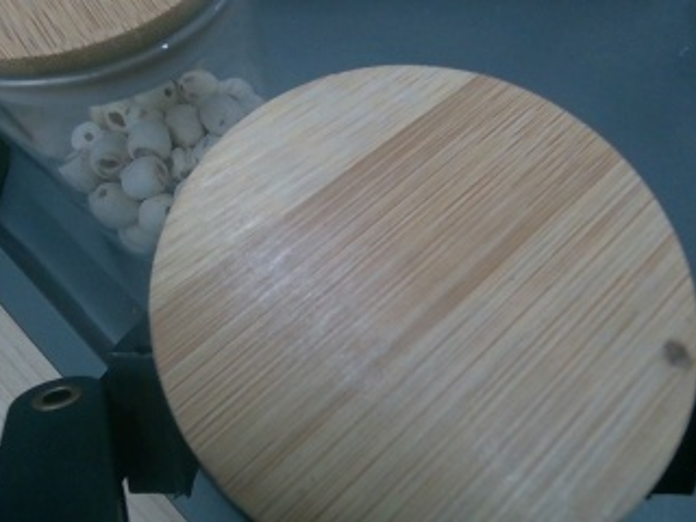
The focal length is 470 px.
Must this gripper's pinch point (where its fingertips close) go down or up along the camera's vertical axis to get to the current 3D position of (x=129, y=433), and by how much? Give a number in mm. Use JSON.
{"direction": "down", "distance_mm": 18}

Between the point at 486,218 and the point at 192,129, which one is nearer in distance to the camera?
the point at 486,218

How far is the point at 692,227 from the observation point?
0.153m

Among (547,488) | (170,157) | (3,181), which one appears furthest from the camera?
(3,181)

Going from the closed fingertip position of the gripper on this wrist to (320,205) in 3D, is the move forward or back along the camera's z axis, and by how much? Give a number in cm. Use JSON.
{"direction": "back", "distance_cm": 5.6}

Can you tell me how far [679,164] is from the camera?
164 mm

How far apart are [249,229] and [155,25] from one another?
43mm

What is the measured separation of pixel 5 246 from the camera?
133 millimetres

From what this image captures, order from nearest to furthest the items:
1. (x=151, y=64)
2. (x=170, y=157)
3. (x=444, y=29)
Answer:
(x=151, y=64)
(x=170, y=157)
(x=444, y=29)

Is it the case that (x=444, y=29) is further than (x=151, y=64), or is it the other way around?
(x=444, y=29)

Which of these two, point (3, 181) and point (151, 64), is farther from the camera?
point (3, 181)

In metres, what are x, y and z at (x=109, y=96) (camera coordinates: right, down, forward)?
(-0.042, -0.029, 0.082)

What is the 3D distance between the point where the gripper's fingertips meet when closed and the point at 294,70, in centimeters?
11.2

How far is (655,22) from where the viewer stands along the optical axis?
0.625 ft

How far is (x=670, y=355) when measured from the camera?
0.049 meters

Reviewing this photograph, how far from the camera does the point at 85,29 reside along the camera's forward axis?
2.89 inches

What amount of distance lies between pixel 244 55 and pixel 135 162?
0.107ft

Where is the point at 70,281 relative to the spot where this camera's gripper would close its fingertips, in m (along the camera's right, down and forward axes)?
(-0.095, -0.002, 0.033)

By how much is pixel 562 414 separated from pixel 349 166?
1.43 inches

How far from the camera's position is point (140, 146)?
9.8 centimetres

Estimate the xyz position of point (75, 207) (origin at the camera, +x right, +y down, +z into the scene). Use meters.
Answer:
(-0.090, -0.018, 0.156)

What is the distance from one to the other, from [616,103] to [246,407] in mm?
184

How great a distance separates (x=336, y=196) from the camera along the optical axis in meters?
0.057

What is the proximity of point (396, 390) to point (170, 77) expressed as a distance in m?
0.069

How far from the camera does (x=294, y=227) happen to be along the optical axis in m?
0.055

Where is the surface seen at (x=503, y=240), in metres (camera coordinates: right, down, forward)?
(0.018, -0.002, 0.054)
